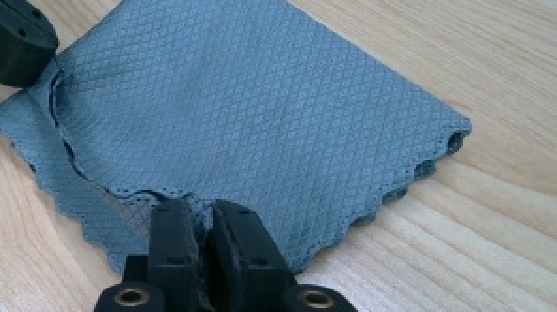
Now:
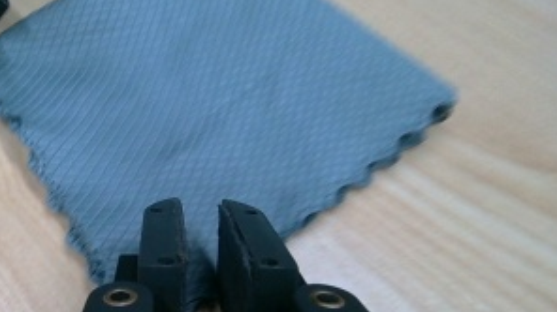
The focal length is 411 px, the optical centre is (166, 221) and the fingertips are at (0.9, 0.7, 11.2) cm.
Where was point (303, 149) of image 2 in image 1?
[315, 182]
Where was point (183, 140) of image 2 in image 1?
[194, 180]
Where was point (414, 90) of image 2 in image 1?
[427, 118]
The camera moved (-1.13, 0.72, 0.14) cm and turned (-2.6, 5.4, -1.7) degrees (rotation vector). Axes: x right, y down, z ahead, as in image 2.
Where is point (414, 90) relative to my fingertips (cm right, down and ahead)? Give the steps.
Match in image 1: (427, 118)
Lens distortion: small
With the camera's turn undone = (427, 118) rotated by (2.6, -5.4, 1.7) degrees = (381, 111)
Parallax in x = 381 - 414 = -33 px
Pixels from centre = 381 - 166 = 215 px
Depth = (focal length × move right - pixels from centre × move ahead) / parallax = (411 × (-1.13) - 215 × 0.14) / (-33) = (-464.43 - 30.1) / (-33) = -494.53 / (-33) = 15.0 cm
Right of the camera = (x - centre x) × depth / focal length = (414 - 166) × 15.0 / 411 = 9.1 cm
Down from the camera = (y - centre y) × depth / focal length = (90 - 221) × 15.0 / 411 = -4.8 cm
Offset = (right, down, depth) - fingertips = (9.1, -4.8, 15.0) - (0.9, 0.7, 11.2) = (8.2, -5.5, 3.8) cm
Between the fingers? no
